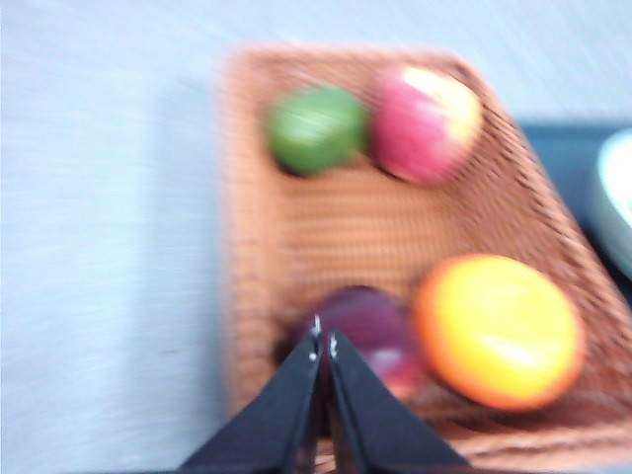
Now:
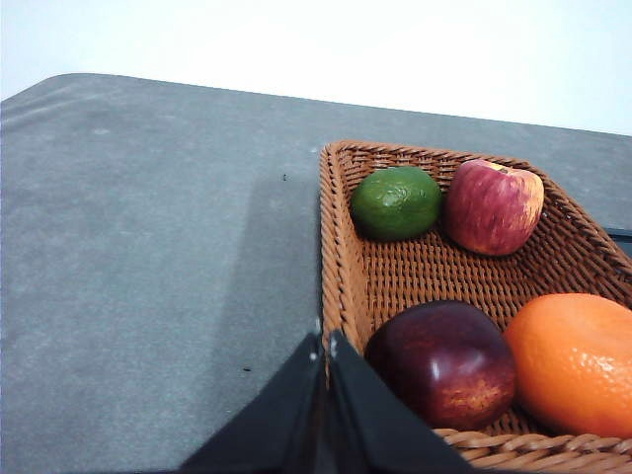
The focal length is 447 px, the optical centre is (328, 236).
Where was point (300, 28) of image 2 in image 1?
out of view
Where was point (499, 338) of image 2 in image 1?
[402, 333]
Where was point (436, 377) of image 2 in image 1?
hidden
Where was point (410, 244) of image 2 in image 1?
[335, 174]
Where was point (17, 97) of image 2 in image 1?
out of view
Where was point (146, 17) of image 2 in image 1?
out of view
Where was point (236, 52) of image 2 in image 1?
out of view
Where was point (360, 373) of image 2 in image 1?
on the gripper
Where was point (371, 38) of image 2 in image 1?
out of view
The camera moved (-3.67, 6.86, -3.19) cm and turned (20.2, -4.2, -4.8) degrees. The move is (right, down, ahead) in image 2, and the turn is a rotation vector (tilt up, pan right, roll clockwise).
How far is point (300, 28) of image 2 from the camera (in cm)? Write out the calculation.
Same point in image 1: out of view, so can't triangulate
Depth by eye ≈ 65.5 cm
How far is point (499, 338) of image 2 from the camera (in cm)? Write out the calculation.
Same point in image 1: (402, 333)
Lens distortion: small
Corrected for the turn = (402, 333) rotated by (-20.2, 4.2, 4.8) degrees = (434, 532)
Disparity in y = 532 - 338 = 194 px
Pixels from centre = 532 - 236 = 296 px
Depth = (focal length × move down - pixels from centre × move ahead) / disparity = (447 × 6.86 - 296 × (-3.19)) / 194 = (3066.42 - (-944.24)) / 194 = 4010.66 / 194 = 20.7 cm
